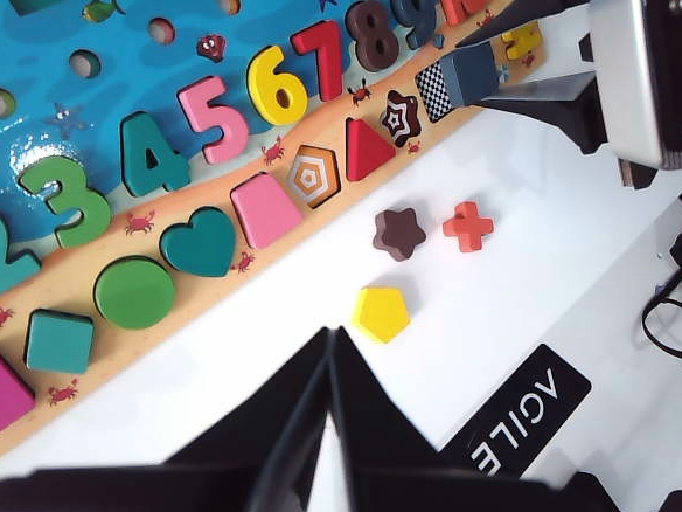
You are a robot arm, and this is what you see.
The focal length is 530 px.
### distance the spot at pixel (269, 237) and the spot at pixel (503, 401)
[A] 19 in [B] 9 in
B

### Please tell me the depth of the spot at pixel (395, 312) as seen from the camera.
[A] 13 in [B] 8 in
A

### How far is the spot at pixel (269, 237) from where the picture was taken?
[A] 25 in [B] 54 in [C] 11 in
C

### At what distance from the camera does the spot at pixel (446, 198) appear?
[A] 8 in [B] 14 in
B

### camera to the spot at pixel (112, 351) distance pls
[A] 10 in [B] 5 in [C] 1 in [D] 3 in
A

